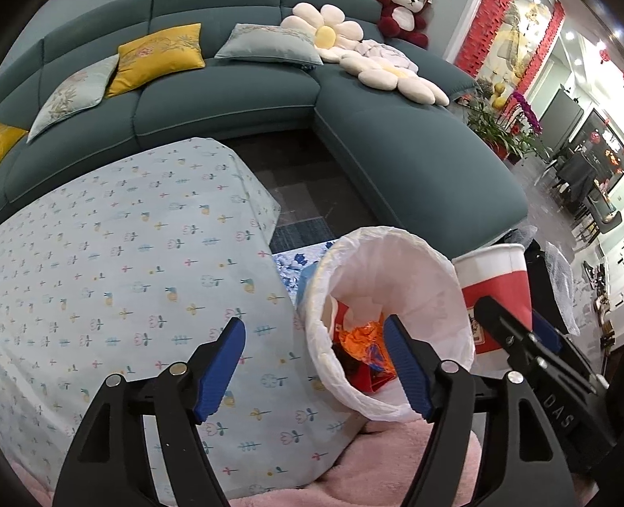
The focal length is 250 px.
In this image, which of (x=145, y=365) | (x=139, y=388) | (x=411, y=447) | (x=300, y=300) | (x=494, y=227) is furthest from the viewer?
(x=494, y=227)

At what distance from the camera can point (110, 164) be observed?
34.7 cm

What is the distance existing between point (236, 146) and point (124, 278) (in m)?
0.99

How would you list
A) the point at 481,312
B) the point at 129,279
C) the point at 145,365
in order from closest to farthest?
1. the point at 481,312
2. the point at 145,365
3. the point at 129,279

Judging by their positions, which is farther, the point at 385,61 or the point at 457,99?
the point at 457,99

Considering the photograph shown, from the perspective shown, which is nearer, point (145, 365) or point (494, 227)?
point (145, 365)

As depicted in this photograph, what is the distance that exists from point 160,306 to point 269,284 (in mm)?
138

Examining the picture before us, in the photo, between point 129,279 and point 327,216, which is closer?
point 129,279

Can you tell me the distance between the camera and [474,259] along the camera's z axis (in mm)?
133

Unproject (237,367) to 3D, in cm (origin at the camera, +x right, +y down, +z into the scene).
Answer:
(-7.9, 12.1, 23.2)

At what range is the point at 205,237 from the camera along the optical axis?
306 mm

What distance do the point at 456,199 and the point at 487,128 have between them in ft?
4.19

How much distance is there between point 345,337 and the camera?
1.258ft

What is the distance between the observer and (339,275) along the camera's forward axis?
37.7 cm

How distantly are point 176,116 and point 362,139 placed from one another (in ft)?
2.00

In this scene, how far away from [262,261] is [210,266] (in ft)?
0.21

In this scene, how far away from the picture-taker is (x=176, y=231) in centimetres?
30.2

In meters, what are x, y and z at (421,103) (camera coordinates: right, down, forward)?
(0.424, -0.582, 0.753)

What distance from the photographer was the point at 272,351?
0.816 ft

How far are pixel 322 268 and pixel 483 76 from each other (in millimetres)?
2234

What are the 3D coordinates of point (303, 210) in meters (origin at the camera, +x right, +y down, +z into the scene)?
(-0.034, -0.168, 0.943)

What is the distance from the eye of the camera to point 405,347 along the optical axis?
0.295 feet

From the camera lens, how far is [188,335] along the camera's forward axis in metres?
0.24
